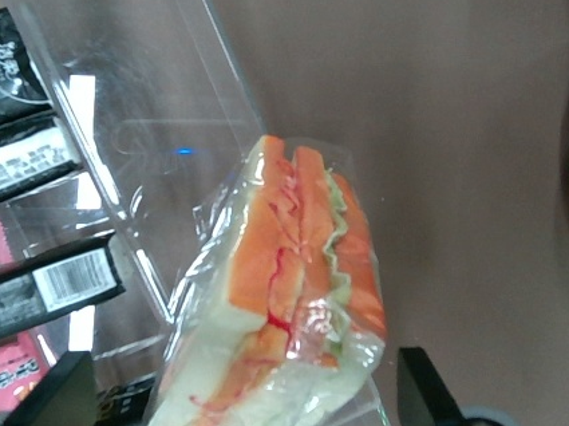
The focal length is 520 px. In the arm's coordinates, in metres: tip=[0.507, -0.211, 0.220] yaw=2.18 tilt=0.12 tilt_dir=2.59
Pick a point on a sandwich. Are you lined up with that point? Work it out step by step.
Sandwich: at (285, 310)
Spot straight below the gripper: (250, 353)
Error right in the picture: about 0.009 m
Error up in the picture: about 0.020 m
Picture right, in the arm's axes = (cos(yaw), sin(yaw)) = (cos(2.18), sin(2.18)) = (-0.572, 0.820)
Picture up, in the arm's axes = (-sin(yaw), cos(yaw)) = (-0.820, -0.572)
Move = error right * picture right + error up * picture up = 0.009 * (-0.572, 0.820) + 0.020 * (-0.820, -0.572) = (-0.022, -0.004) m
Target = tip + move = (0.507, -0.211) + (-0.022, -0.004) = (0.485, -0.215) m
Length of the move = sqrt((-0.022)^2 + (-0.004)^2) = 0.022 m
Lined up (within 0.02 m)? 0.022 >= 0.02, so no
